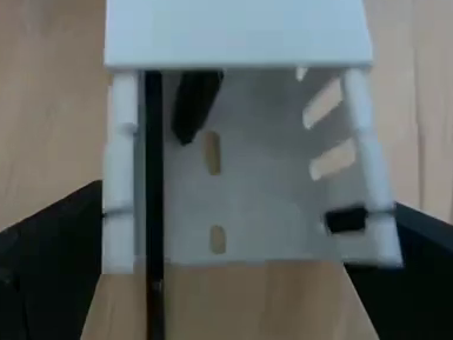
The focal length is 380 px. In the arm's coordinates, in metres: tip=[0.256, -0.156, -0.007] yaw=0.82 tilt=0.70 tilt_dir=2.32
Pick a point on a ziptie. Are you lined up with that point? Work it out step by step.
Ziptie: pixel (151, 171)
Where the gripper would land if lowered vertically: (208, 199)
Gap right in the image ~ -0.017 m
Gap up in the image ~ 0.006 m
Image right, in the arm's axes = (cos(yaw), sin(yaw)) = (cos(0.82), sin(0.82)) = (0.682, 0.731)
Image up, in the arm's axes = (-sin(yaw), cos(yaw)) = (-0.731, 0.682)
Move = gap right * image right + gap up * image up = -0.017 * (0.682, 0.731) + 0.006 * (-0.731, 0.682) = (-0.016, -0.008) m
Target = tip + move = (0.256, -0.156) + (-0.016, -0.008) = (0.240, -0.164) m
Distance to move = sqrt((-0.016)**2 + (-0.008)**2) = 0.018 m
Lined up (within 0.02 m)? 0.018 < 0.02, so yes
